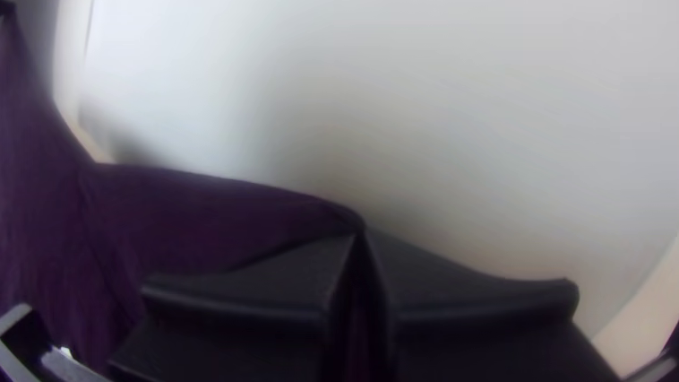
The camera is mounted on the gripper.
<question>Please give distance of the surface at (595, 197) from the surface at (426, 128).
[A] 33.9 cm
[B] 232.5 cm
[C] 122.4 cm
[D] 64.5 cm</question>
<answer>[A]</answer>
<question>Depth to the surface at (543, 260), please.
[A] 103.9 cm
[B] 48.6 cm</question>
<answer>[B]</answer>
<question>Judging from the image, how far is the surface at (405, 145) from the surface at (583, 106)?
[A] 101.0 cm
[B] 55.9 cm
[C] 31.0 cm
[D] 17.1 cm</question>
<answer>[C]</answer>
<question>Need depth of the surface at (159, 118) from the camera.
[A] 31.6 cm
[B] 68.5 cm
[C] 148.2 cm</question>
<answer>[B]</answer>
